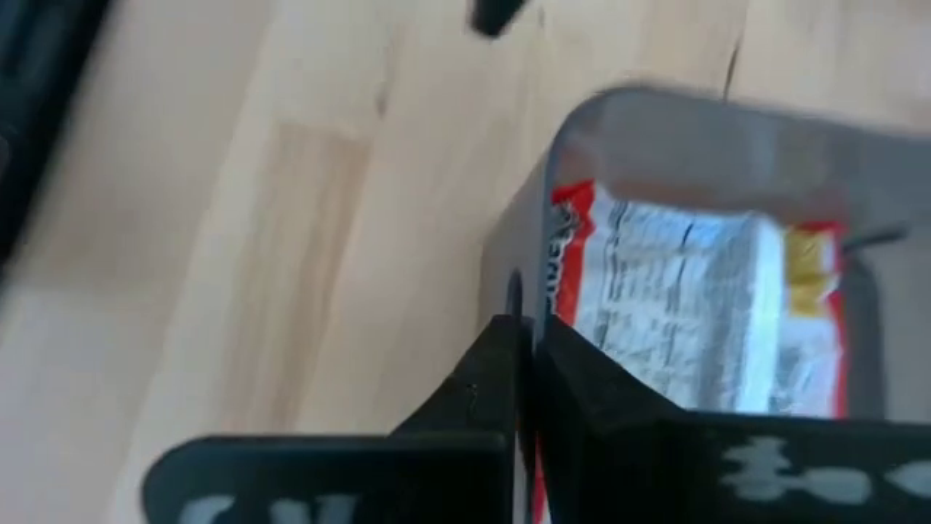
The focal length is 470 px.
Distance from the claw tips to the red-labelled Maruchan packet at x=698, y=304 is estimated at 7.2 centimeters.
